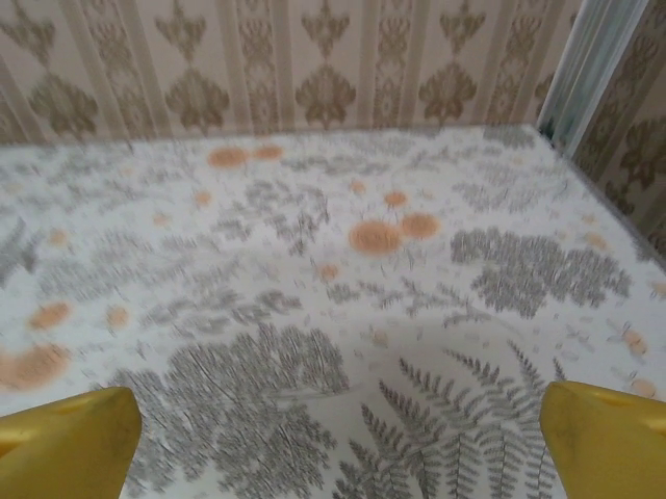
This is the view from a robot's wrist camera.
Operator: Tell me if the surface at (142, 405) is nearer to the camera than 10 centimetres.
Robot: nope
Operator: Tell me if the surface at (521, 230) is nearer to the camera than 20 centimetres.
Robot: nope
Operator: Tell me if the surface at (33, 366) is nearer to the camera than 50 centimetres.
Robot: yep
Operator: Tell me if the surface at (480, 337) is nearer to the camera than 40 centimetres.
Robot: yep
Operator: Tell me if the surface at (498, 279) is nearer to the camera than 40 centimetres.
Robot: yep
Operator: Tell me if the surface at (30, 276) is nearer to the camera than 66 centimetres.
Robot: yep
